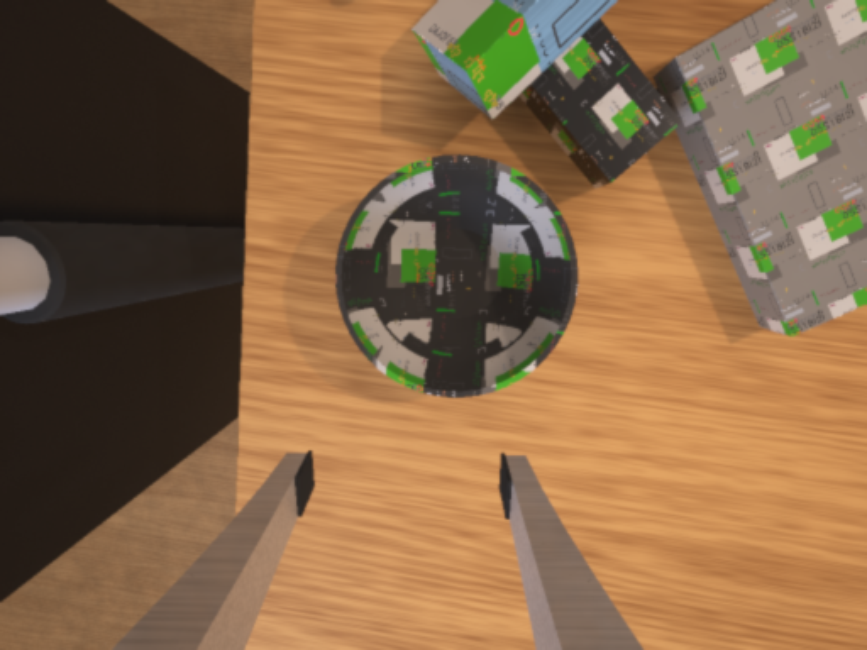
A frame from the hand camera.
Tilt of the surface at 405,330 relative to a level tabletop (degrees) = 48
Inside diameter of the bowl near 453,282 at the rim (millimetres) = 157
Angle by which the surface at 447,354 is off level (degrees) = 51
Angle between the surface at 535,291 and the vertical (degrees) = 39
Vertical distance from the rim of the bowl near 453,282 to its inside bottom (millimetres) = 66
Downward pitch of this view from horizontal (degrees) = 78
